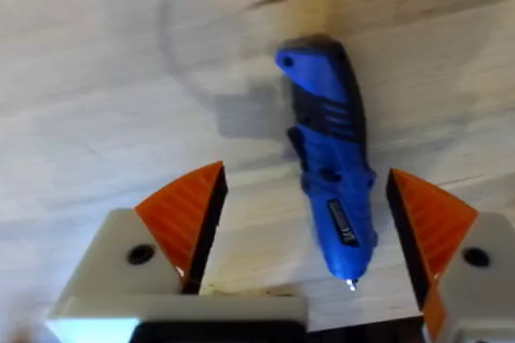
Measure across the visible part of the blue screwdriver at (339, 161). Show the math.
True span ≈ 4.7 cm
Opposite edges: (301, 168), (366, 157)
Span in pixels = √((366 - 301)² + (168 - 157)²) = 66 px
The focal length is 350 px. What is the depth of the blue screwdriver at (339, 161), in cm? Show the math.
Depth = focal length · true span / span in pixels = 350 · 4.7 / 66 = 24.9 cm
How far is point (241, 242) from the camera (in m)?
0.327
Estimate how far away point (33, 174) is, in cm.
28.5
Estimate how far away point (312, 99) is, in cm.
22.5
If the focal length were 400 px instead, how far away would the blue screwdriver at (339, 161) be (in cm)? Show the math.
Depth = focal length · true span / span in pixels = 400 · 4.7 / 66 = 28.5 cm
